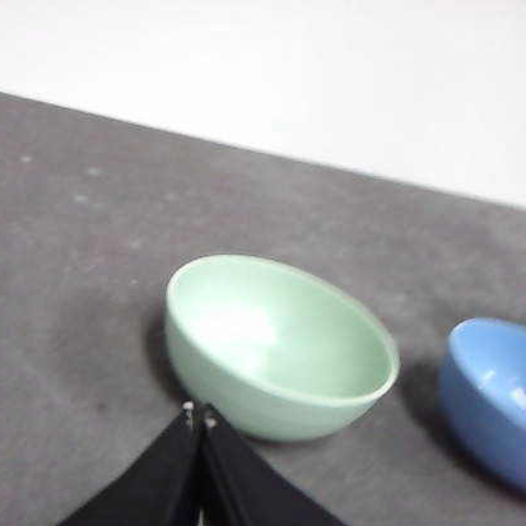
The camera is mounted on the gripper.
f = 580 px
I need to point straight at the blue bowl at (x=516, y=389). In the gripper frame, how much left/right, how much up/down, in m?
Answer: right: 0.230m, down: 0.132m
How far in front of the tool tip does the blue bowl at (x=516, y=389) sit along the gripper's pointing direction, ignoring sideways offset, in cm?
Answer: 25.9cm
